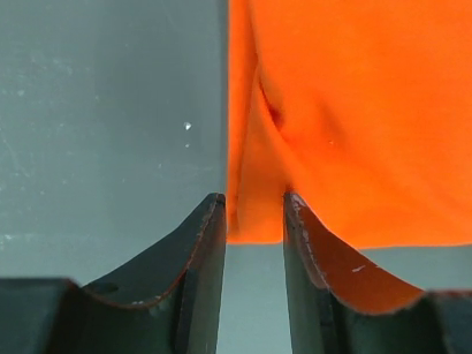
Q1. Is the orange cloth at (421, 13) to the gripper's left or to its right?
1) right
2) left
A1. 1) right

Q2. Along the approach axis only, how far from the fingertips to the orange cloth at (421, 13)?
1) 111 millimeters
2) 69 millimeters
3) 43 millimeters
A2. 3) 43 millimeters

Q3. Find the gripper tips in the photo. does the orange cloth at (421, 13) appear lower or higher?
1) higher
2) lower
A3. 1) higher

